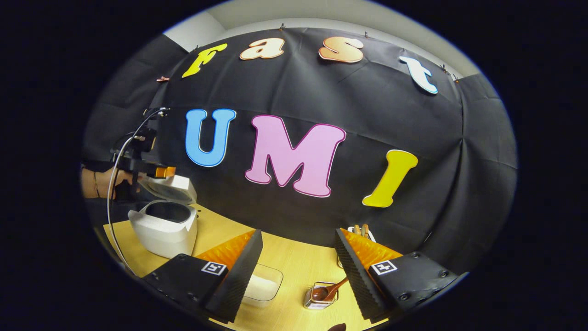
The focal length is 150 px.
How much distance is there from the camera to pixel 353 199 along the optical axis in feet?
1.818

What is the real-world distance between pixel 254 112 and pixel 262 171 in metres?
0.269

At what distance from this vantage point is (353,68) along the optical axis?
434 millimetres

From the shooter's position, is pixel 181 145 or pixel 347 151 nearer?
pixel 347 151

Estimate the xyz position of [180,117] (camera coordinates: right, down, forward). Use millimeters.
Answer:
(-641, -324, 581)

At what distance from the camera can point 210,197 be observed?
2.348 ft

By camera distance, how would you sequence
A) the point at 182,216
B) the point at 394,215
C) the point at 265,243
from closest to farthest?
the point at 182,216 → the point at 394,215 → the point at 265,243

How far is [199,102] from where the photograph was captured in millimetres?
541

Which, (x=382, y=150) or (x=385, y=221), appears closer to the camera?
(x=382, y=150)

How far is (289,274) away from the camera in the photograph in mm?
420

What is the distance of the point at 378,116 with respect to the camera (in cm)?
46.0

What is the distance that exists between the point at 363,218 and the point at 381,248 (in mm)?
568

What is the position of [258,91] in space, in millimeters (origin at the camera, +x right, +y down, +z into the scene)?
(-149, -358, 508)

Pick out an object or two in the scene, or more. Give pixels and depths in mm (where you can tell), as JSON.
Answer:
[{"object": "yellow table", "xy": [294, 258], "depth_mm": 532}, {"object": "chopstick holder", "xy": [316, 305]}]

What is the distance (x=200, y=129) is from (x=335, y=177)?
2.138 feet

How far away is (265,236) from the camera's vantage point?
67.5 cm

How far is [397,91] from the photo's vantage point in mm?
416

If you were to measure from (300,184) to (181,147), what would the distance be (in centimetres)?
67.5
